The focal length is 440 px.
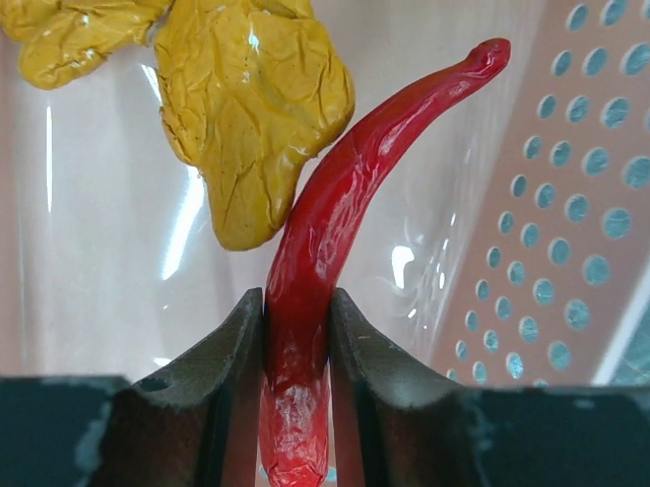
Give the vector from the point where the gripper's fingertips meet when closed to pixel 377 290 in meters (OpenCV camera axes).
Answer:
(0.033, 0.002, 0.052)

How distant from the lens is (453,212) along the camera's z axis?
0.19m

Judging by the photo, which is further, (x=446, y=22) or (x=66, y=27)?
(x=446, y=22)

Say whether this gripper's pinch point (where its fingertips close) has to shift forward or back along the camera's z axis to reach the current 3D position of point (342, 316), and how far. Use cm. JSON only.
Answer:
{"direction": "back", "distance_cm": 3.4}

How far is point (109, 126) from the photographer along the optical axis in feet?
0.53

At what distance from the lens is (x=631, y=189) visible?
0.12 m

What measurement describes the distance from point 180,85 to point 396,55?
0.09 metres

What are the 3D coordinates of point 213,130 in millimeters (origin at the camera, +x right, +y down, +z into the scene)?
(-30, -31, 118)

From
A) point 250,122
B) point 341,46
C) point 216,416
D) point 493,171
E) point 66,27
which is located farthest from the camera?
point 493,171

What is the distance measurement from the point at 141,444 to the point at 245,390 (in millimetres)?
45

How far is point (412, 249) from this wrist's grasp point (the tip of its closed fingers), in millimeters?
69

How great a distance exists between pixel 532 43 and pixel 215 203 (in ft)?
0.45

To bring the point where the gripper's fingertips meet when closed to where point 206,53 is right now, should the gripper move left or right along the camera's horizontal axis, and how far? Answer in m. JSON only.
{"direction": "left", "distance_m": 0.022}

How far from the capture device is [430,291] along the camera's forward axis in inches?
8.07

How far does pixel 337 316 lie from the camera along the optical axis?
0.380 feet

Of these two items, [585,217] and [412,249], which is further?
[412,249]

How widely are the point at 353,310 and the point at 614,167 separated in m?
0.09

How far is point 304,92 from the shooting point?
4.44 inches

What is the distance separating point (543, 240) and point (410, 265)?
0.06m

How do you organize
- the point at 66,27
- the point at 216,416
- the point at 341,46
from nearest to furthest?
the point at 216,416, the point at 66,27, the point at 341,46

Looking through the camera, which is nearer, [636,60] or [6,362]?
[636,60]

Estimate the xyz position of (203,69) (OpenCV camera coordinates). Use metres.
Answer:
(-0.033, -0.047, 0.116)

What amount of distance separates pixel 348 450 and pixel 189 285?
0.12 meters

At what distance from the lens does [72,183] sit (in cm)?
16.7

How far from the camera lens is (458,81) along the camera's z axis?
11.4 cm

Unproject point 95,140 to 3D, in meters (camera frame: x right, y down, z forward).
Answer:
(-0.088, -0.039, 0.163)

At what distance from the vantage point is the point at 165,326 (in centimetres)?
19.2
